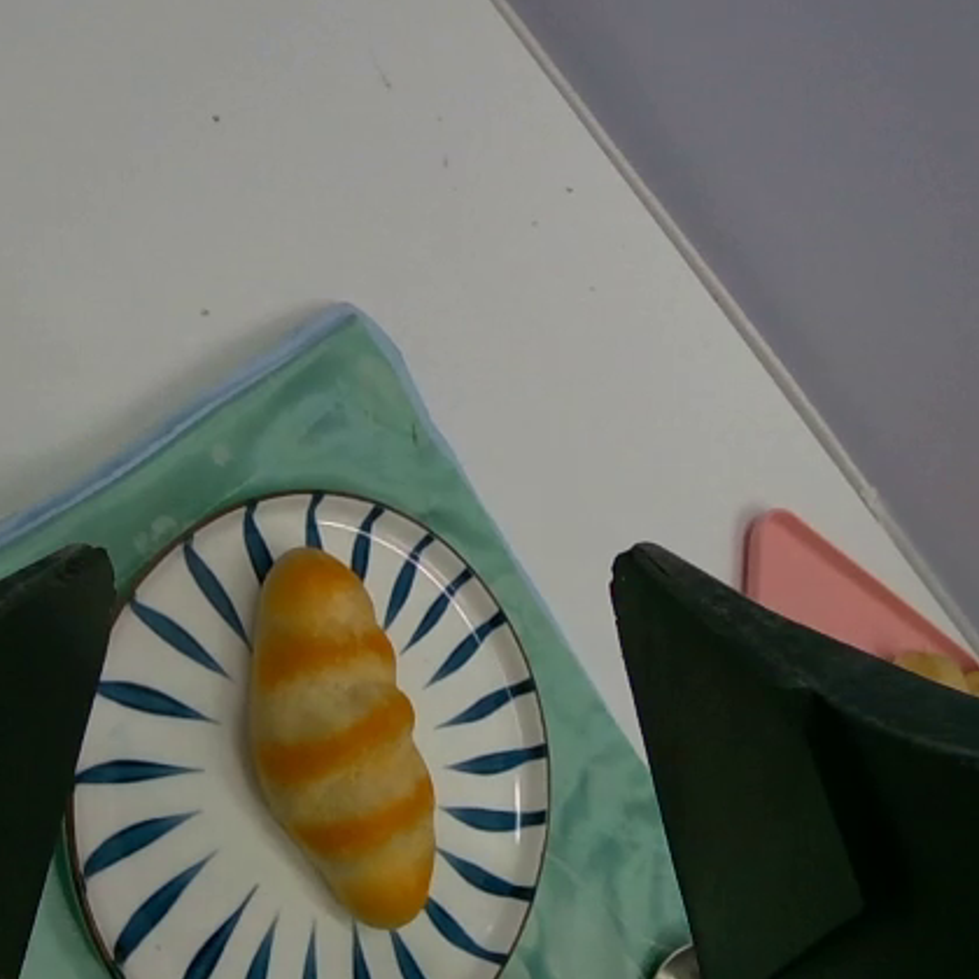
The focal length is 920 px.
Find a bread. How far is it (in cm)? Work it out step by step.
Pixel: (339, 735)
Edges: (284, 556), (380, 928)
Size in pixels = √((380 - 284)² + (928 - 556)²) = 384 px
True size ≈ 12.9 cm
Depth = focal length · true size / size in pixels = 920 · 12.9 / 384 = 30.9 cm
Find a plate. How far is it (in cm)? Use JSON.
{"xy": [148, 775], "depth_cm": 28.6}
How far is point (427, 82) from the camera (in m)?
0.489
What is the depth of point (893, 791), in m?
0.069
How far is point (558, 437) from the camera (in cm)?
46.9
